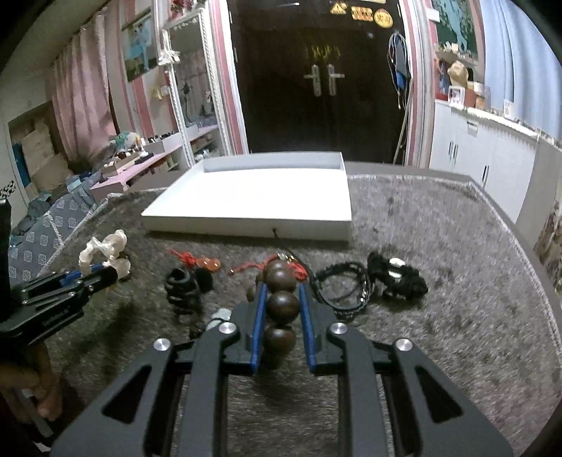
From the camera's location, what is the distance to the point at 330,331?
0.073m

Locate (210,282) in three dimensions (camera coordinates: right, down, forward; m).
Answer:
(-0.078, 0.057, 0.225)

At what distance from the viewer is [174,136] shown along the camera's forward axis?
1.465m

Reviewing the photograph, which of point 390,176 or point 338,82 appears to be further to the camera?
point 338,82

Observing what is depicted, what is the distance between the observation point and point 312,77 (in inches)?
56.01

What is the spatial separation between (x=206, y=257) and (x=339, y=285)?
0.168 m

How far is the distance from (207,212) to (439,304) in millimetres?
358

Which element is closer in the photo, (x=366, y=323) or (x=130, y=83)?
(x=366, y=323)

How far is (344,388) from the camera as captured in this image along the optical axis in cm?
4.8

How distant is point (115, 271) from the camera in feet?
0.531

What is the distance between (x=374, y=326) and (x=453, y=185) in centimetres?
39.6

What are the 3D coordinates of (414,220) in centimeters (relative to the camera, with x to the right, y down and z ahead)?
(20.0, -1.5, 28.2)

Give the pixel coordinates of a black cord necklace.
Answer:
(341, 288)

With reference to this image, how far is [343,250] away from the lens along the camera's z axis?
0.838 ft

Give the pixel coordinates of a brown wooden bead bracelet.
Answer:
(281, 302)

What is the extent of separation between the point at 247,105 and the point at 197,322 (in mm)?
1906

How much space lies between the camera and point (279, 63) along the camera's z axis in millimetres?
1384

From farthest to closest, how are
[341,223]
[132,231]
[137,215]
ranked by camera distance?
[137,215]
[132,231]
[341,223]

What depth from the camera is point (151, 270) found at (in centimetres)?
25.6
